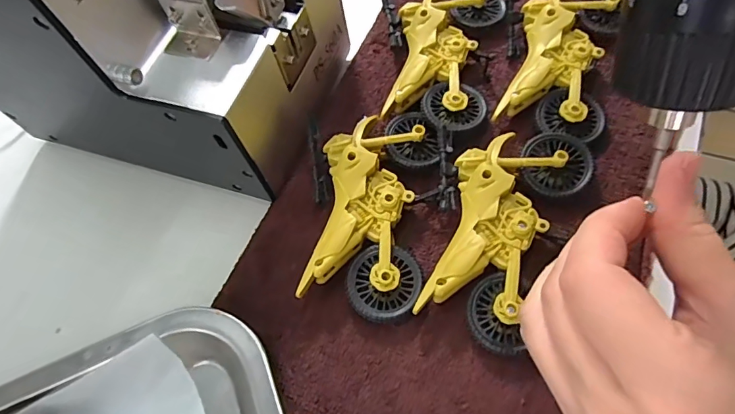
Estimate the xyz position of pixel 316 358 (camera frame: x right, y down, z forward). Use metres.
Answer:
(-0.025, 0.073, 0.220)

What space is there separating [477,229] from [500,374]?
0.069m

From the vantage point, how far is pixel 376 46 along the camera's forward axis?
12.15 inches

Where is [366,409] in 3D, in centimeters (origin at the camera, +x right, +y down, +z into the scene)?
(0.0, 9.1, 20.7)

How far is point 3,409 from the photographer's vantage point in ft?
0.681

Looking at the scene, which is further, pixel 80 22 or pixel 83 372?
pixel 83 372

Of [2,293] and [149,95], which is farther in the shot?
[2,293]

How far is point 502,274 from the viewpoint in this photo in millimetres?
219

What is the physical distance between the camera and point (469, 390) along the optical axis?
0.206 metres

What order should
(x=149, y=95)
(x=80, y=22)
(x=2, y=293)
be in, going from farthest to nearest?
(x=2, y=293), (x=149, y=95), (x=80, y=22)

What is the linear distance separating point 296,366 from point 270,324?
26 millimetres

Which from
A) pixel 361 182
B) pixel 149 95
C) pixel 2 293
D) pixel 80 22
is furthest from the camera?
pixel 2 293

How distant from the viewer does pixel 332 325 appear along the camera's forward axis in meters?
0.229

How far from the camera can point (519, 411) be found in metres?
0.201

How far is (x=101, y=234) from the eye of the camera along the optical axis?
0.283 metres

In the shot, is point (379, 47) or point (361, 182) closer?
point (361, 182)

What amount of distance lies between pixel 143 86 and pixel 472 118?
17.2 centimetres

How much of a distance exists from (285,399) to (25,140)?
0.843 ft

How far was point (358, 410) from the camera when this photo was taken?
0.678 ft

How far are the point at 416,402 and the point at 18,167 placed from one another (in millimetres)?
295

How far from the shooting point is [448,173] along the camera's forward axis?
0.799 feet

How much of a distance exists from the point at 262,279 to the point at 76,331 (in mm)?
107

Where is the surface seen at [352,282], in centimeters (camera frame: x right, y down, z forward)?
(-0.7, 3.7, 22.7)
